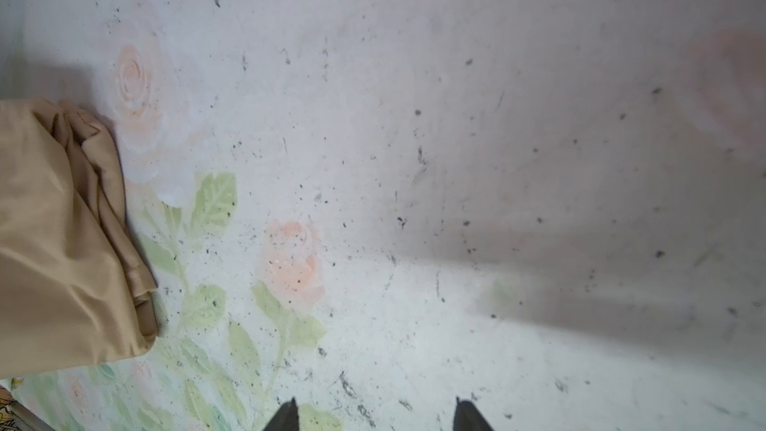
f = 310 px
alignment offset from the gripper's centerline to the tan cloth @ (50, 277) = 0.23 metres left, 0.03 metres down
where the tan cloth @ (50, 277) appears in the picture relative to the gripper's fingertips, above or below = above
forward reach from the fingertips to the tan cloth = 0.12 metres
